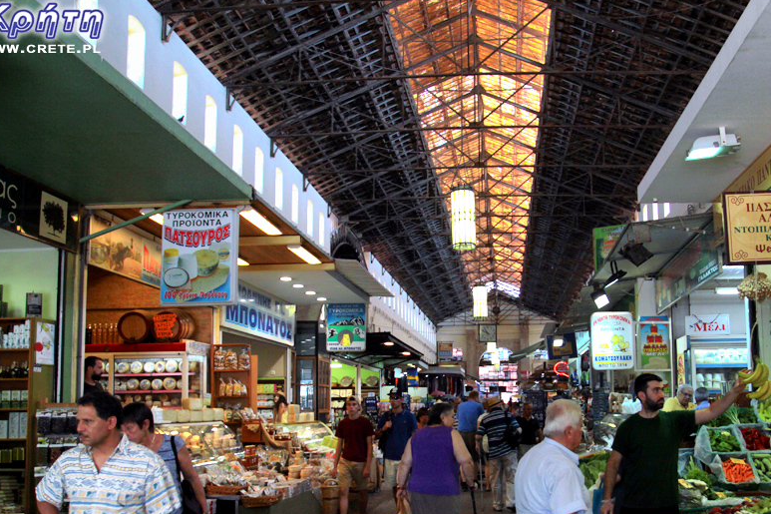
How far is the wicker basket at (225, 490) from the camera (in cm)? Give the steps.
Edges: (204, 487), (242, 489)
True size: about 39.9 cm
Size in the image = sqrt((242 - 204)^2 + (489 - 487)^2) = 38 px
Focal length: about 690 px
Depth = focal length * true size / size in the image = 690 * 39.9 / 38 = 724.5 cm
